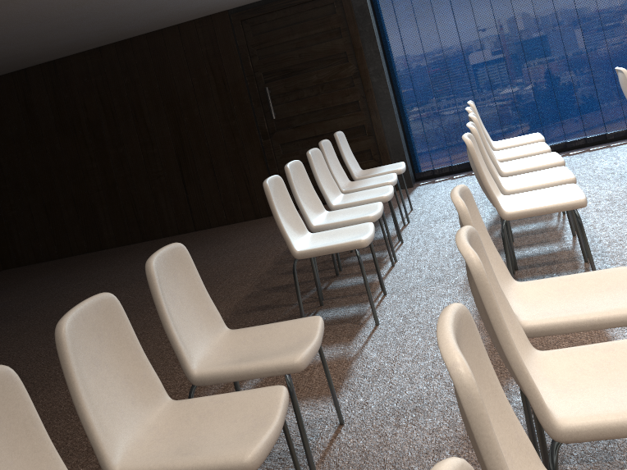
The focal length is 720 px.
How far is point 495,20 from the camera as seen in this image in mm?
7628

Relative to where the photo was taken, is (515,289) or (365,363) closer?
(515,289)

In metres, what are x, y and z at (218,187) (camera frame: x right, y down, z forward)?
(-1.13, -0.56, 8.56)

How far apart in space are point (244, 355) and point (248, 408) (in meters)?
0.49

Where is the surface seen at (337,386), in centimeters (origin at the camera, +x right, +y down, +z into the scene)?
(11, 68, 351)

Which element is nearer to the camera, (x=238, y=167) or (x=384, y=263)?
(x=384, y=263)

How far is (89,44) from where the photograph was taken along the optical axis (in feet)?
26.3

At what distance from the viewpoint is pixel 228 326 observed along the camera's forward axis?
4.80 metres

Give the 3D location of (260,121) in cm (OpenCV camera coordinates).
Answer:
(-61, -130, 823)

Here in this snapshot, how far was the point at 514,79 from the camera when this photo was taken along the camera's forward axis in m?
7.76

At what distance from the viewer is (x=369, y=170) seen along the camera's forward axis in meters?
6.79

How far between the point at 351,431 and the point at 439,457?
0.44 m

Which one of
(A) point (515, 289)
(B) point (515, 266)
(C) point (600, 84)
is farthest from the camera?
(C) point (600, 84)

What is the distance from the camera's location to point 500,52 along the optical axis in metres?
7.73

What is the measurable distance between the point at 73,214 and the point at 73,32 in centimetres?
290

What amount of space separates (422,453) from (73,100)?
7179 millimetres

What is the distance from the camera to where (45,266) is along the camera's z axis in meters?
8.90

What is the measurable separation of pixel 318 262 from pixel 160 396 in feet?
11.2

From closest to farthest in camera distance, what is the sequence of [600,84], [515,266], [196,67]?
[515,266] → [600,84] → [196,67]

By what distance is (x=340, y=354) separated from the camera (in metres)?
3.87

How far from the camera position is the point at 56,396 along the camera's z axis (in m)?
4.30

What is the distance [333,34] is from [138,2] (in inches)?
101

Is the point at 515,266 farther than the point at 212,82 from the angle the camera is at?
No
